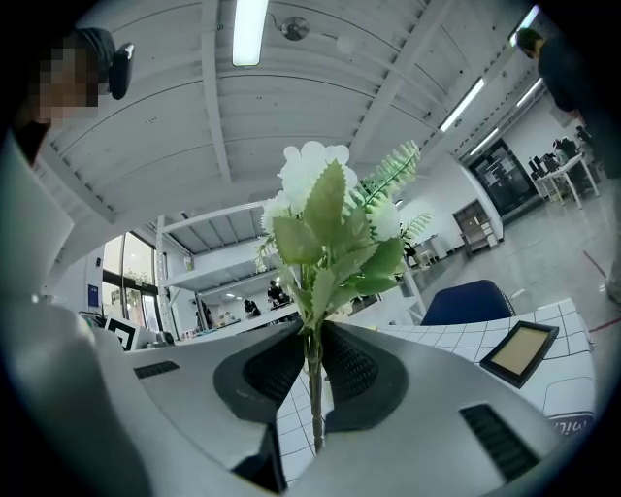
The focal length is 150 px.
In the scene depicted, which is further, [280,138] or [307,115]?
[280,138]

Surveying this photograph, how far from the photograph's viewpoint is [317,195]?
90 millimetres

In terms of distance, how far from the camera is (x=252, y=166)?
182.3cm

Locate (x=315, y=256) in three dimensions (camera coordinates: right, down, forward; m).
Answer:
(0.002, 0.005, 0.093)

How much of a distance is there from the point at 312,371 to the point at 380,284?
82 millimetres

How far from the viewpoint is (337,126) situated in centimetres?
170.1

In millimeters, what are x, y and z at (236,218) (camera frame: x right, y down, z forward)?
(-677, -271, 1194)

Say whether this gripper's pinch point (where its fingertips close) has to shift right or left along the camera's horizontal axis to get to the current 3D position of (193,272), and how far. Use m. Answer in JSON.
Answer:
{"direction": "left", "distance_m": 0.787}

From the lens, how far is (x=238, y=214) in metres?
1.146

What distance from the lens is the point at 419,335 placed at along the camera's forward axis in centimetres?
41.5

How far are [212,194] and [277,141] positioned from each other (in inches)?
45.04

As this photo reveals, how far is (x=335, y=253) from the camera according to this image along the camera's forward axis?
0.092 meters

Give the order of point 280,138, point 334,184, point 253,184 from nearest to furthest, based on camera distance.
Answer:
point 334,184 < point 280,138 < point 253,184

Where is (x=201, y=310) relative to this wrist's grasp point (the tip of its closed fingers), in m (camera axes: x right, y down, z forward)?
(-1.085, 0.540, 1.063)

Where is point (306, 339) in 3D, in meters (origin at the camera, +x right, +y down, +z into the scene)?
(-0.005, 0.063, 0.094)

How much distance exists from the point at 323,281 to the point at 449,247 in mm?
5321

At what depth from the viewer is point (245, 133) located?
1.358 meters

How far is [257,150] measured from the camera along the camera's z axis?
164.5cm

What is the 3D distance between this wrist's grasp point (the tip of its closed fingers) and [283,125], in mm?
2100

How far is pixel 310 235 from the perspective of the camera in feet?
0.299

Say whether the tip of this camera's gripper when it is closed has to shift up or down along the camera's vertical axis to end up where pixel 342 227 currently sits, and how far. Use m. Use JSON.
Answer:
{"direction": "up", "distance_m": 0.067}

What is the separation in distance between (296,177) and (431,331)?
24.60 inches

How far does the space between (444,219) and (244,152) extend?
199.22 inches

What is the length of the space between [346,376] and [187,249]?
5.812ft

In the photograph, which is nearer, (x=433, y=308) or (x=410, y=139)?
(x=433, y=308)

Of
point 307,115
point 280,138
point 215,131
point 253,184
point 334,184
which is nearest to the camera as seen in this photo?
point 334,184

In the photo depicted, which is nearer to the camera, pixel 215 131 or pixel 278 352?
pixel 278 352
